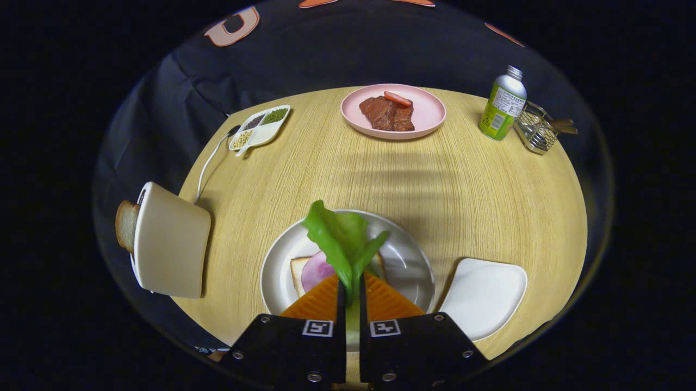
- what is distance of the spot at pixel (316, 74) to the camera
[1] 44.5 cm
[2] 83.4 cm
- [1]
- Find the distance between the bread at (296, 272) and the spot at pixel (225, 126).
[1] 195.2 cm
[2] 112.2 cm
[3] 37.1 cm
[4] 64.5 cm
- [4]
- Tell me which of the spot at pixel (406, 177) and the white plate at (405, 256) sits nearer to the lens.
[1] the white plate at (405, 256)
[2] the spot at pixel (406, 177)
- [1]
